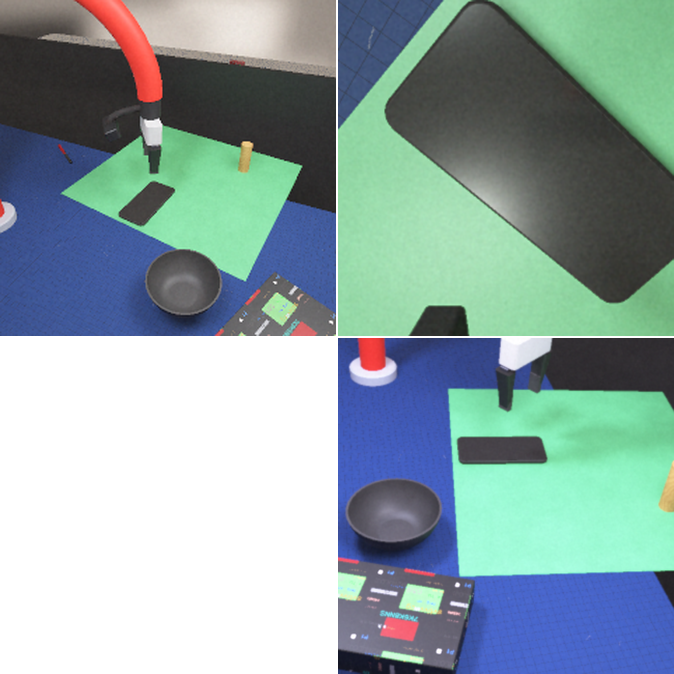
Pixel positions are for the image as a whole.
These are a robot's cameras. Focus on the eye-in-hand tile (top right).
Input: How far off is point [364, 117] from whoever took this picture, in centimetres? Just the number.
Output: 21
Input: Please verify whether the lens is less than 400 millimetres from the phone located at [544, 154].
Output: yep
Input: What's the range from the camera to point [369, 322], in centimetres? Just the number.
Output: 24
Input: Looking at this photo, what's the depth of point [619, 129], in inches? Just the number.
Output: 7
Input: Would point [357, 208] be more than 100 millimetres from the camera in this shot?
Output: yep
